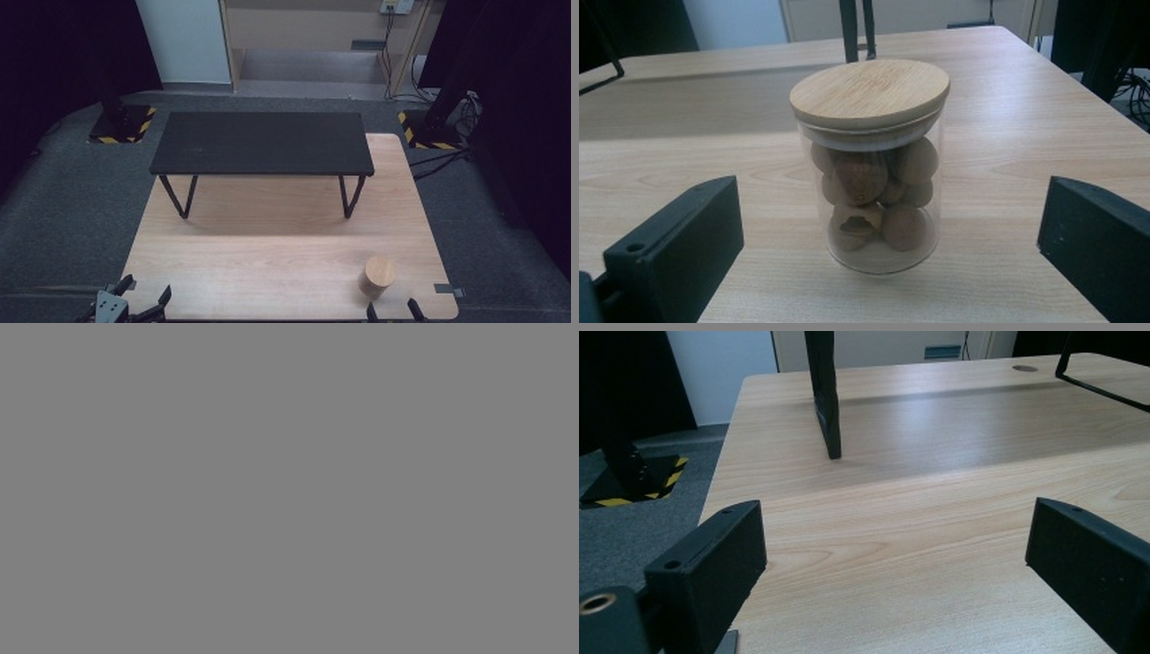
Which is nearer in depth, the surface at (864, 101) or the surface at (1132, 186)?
From the camera's viewpoint, the closer of the surface at (864, 101) and the surface at (1132, 186) is the surface at (864, 101).

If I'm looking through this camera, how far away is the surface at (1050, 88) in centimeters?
Measured from the camera, the surface at (1050, 88) is 33.0 cm away.

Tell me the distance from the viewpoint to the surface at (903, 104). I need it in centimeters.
The camera sees the surface at (903, 104) at a depth of 11.9 cm.

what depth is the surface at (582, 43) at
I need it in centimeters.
Seen from the camera, the surface at (582, 43) lies at a depth of 130.6 cm.

